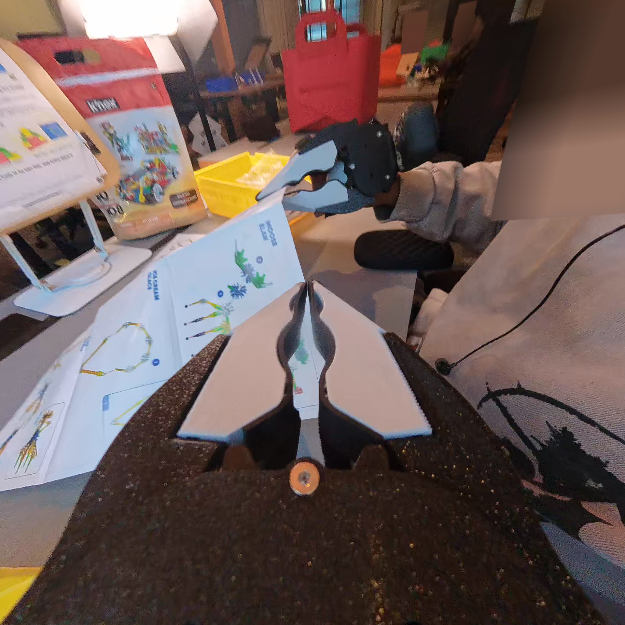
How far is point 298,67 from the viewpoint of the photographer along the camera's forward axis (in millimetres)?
964

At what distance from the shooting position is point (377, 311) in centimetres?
41.3

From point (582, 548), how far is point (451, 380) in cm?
14.2

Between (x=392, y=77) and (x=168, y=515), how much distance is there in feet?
11.849

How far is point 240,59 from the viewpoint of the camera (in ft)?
11.744

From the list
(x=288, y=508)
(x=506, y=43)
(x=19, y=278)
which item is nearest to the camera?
(x=288, y=508)

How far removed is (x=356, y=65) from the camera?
904 millimetres

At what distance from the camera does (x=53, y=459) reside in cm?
29.0

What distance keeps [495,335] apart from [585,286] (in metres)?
0.073

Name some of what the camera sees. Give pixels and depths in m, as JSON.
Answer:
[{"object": "yellow bin", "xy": [219, 189], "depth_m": 0.654}, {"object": "printed page", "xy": [34, 152], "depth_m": 0.431}, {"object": "white folded instruction sheet", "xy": [202, 304], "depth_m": 0.243}, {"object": "white stand", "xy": [77, 280], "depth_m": 0.538}, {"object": "grey table", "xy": [368, 297], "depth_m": 0.436}, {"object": "red toy box", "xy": [135, 152], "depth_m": 0.587}]

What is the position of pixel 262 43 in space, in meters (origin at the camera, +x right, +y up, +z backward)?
(-0.538, 2.918, -2.841)

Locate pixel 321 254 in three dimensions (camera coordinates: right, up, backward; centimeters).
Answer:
(1.9, 12.0, -54.1)

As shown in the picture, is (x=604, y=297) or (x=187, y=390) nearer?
(x=187, y=390)

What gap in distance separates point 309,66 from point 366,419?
4.175ft

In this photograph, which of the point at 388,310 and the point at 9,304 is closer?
the point at 388,310

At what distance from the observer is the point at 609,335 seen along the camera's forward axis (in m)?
0.166

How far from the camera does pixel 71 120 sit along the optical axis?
0.480 m

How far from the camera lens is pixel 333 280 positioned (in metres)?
0.475
